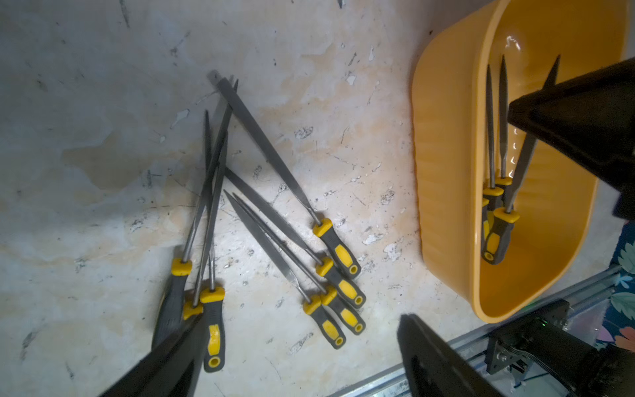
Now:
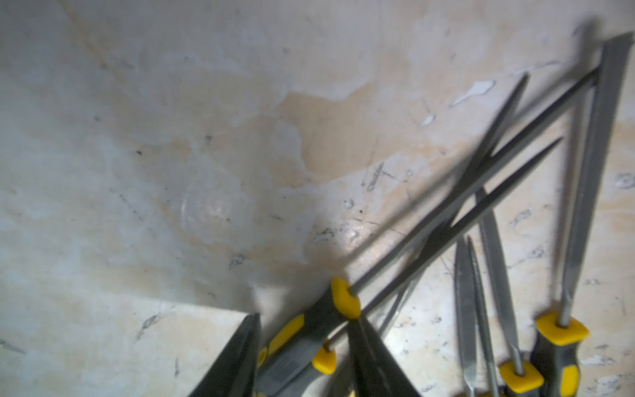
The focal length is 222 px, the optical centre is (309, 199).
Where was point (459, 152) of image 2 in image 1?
[193, 149]
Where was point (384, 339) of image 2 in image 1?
[224, 280]
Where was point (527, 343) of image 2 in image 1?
[320, 244]
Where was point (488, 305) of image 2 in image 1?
[277, 229]
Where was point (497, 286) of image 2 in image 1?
[270, 216]
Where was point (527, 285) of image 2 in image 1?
[291, 208]
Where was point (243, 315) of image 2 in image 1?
[105, 303]
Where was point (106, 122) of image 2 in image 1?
out of view
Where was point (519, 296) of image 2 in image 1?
[291, 217]
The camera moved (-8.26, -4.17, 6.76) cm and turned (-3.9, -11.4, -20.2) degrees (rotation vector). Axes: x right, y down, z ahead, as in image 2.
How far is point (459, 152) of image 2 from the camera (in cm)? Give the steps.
In image 1: (193, 149)
Lens distortion: small
With the camera's turn undone = (193, 149) rotated by (3.9, 11.4, 20.2) degrees = (267, 109)
Parallax in x = 267 − 459 = -192 px
Pixels from centre = 267 − 309 = -42 px
Depth = (focal length × move right − pixels from centre × move ahead) / parallax = (222 × (-8.26) − (-42) × 6.76) / (-192) = (-1833.72 − (-283.92)) / (-192) = -1549.8 / (-192) = 8.1 cm
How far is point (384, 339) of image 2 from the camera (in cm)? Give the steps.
In image 1: (224, 280)
Lens distortion: small, but non-square pixels can throw off triangulation
Estimated depth ≈ 11.3 cm
